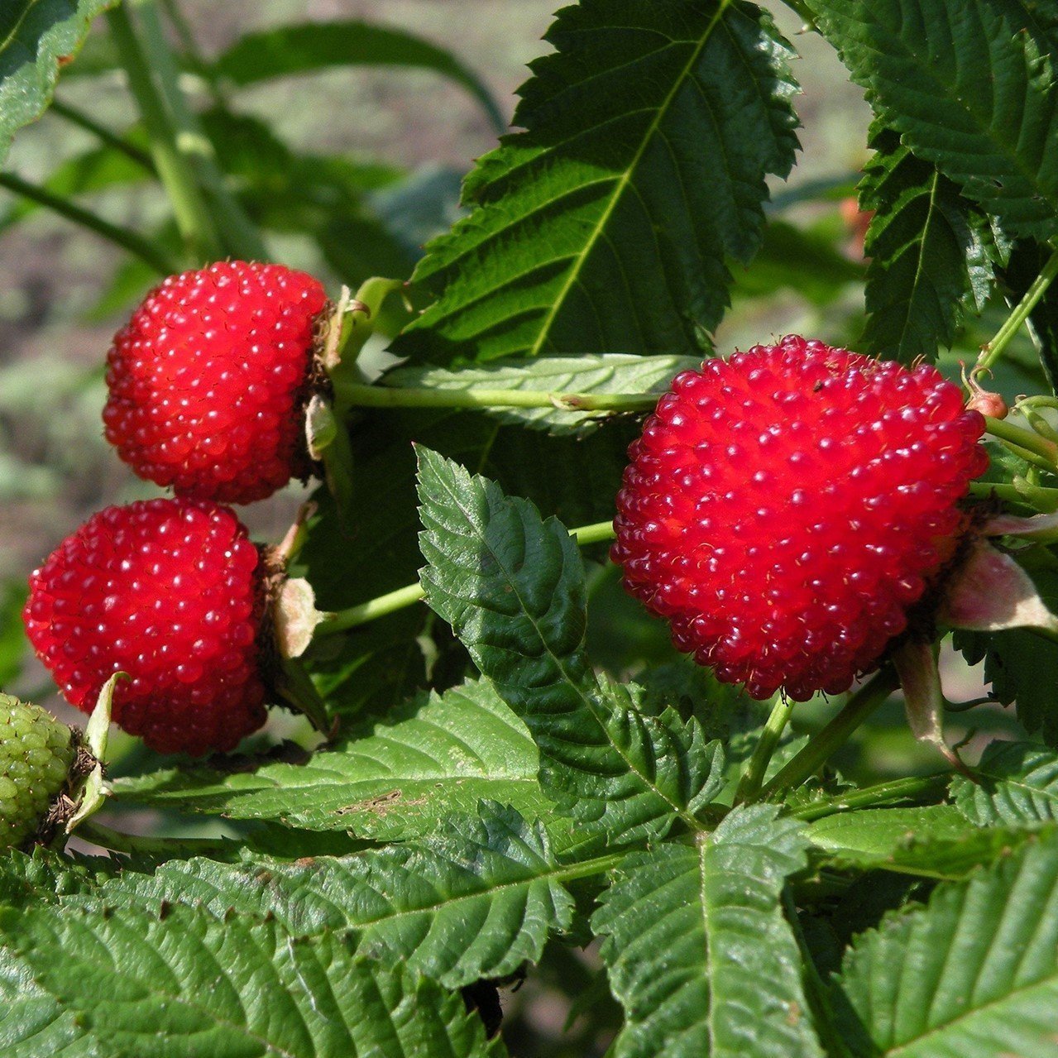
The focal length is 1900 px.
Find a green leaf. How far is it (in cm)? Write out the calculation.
Pixel: (376, 774)
Endpoints: (120, 797), (535, 753)
Span in pixels = √((535 − 120)² + (797 − 753)²) = 417 px
True span ≈ 3.4 cm
Distance = focal length × true span ÷ span in pixels = 1900 × 3.4 ÷ 417 = 15.5 cm
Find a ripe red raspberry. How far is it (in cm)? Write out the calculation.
Pixel: (796, 510)
Endpoints: (668, 618), (948, 383)
Span in pixels = √((948 − 668)² + (618 − 383)²) = 366 px
True span ≈ 2.7 cm
Distance = focal length × true span ÷ span in pixels = 1900 × 2.7 ÷ 366 = 14.0 cm
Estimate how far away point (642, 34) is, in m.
0.170
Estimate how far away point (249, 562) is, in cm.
17.0
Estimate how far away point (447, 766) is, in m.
0.154
